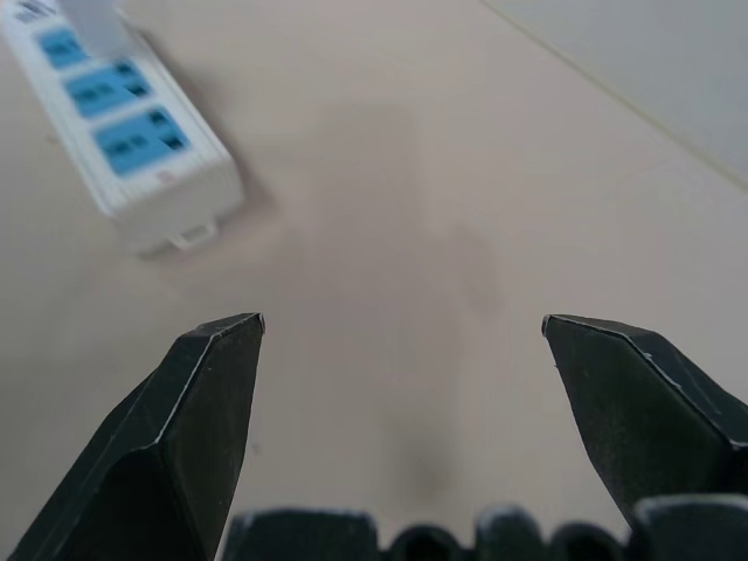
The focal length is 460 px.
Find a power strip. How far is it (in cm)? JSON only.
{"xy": [154, 166], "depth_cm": 20.0}
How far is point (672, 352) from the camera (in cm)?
7.2
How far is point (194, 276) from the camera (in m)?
0.213
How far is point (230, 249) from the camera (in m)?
0.220
